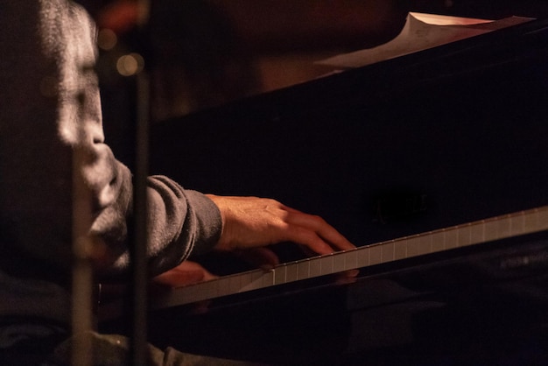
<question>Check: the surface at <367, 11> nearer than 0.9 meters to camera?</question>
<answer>no</answer>
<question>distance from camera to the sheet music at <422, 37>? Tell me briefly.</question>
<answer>Close to 1.75 meters.</answer>
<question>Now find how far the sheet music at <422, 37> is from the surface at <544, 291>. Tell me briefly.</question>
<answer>Estimated: 0.42 meters.</answer>
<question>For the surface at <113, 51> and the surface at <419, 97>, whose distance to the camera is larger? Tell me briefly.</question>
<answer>The surface at <419, 97> is more distant.</answer>
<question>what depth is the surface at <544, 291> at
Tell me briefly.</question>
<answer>Roughly 1.48 meters.</answer>
